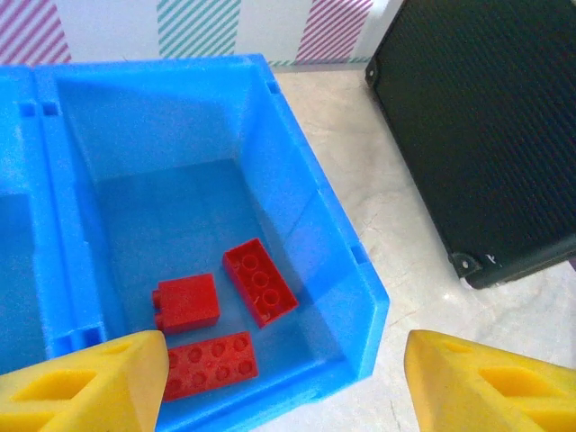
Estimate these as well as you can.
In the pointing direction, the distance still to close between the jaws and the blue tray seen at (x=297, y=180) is 6 in.
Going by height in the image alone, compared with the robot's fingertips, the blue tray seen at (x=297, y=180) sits higher.
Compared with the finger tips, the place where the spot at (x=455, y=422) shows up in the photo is lower.
